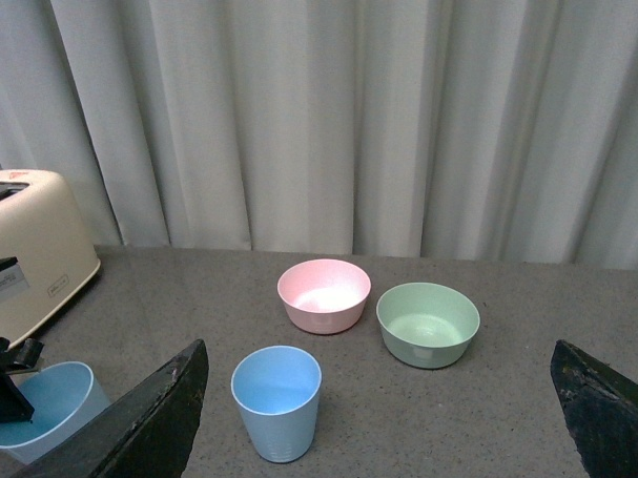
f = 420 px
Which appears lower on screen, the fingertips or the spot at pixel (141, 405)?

The spot at pixel (141, 405).

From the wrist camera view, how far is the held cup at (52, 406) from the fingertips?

38.2 centimeters.

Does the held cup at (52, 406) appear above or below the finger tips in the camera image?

Below.

